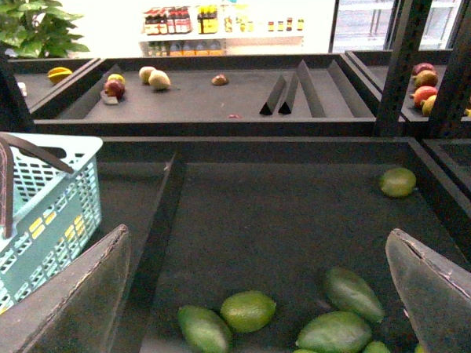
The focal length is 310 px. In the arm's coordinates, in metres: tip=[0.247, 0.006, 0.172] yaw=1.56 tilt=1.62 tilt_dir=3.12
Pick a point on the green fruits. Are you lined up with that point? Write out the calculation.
Green fruits: pixel (249, 309)
Spot straight below the gripper: below the picture
Offset right in the picture ~ 0.006 m
Offset up in the picture ~ 0.239 m
Picture right, in the arm's axes = (cos(yaw), sin(yaw)) = (cos(1.56), sin(1.56)) = (0.011, 1.000)
Picture up, in the arm's axes = (-sin(yaw), cos(yaw)) = (-1.000, 0.011)
Move = offset right * picture right + offset up * picture up = 0.006 * (0.011, 1.000) + 0.239 * (-1.000, 0.011) = (-0.239, 0.009) m
New position = tip + move = (0.247, 0.006) + (-0.239, 0.009) = (0.008, 0.015) m
Distance to move = sqrt((-0.239)**2 + 0.009**2) = 0.239 m
Lined up (within 0.02 m)? 0.239 >= 0.02, so no
